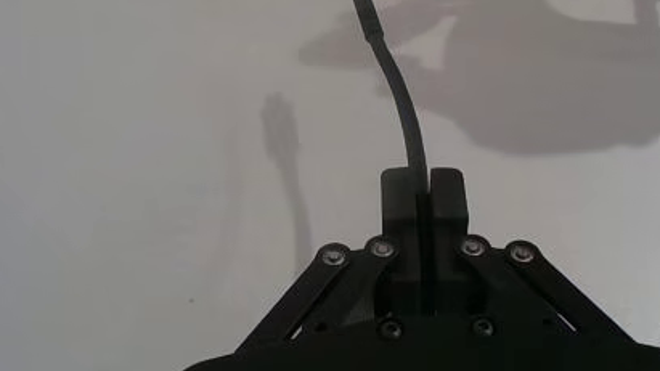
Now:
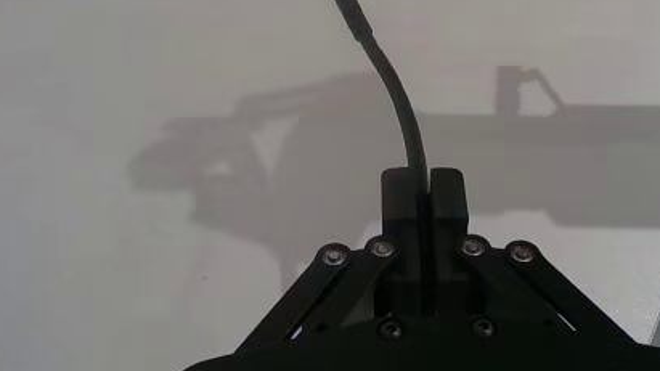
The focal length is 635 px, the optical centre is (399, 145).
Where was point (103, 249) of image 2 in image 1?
[90, 253]
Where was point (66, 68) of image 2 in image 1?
[57, 59]
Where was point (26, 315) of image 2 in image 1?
[2, 323]
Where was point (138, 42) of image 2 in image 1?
[135, 34]
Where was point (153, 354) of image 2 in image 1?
[141, 369]
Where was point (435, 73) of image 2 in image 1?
[451, 74]
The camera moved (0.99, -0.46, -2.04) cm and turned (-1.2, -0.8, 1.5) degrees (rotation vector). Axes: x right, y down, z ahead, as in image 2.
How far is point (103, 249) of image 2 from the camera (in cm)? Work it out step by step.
Same point in image 1: (90, 253)
Lens distortion: small
Corrected for the turn = (90, 253) rotated by (1.2, 0.8, -1.5) degrees = (105, 247)
Shift in x = 105 - 103 = 2 px, too small to triangulate
Depth by eye ≈ 29.0 cm
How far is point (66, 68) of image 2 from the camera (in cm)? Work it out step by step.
Same point in image 1: (57, 59)
Lens distortion: small
Corrected for the turn = (57, 59) rotated by (1.2, 0.8, -1.5) degrees = (65, 55)
Shift in y = 55 - 68 = -13 px
Pixels from centre = 55 - 145 = -90 px
Depth = (focal length × move down - pixels from centre × move ahead) / shift = (635 × (-0.46) - (-90) × (-2.04)) / (-13) = (-292.1 - 183.6) / (-13) = -475.7 / (-13) = 36.6 cm
